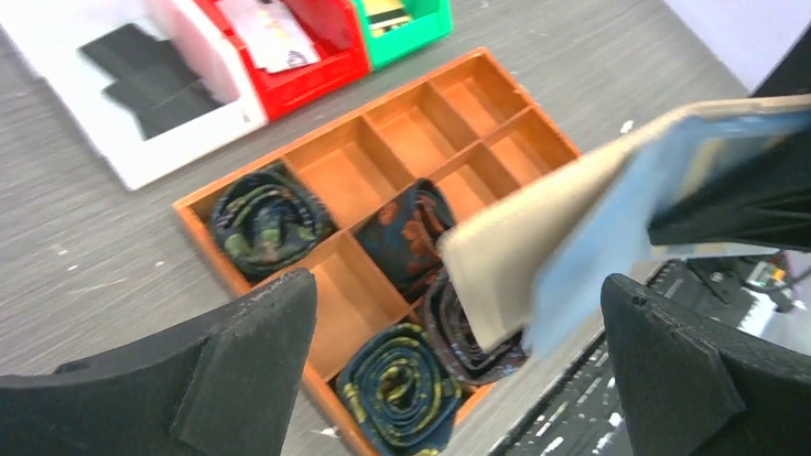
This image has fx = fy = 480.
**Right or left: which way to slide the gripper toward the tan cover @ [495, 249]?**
right

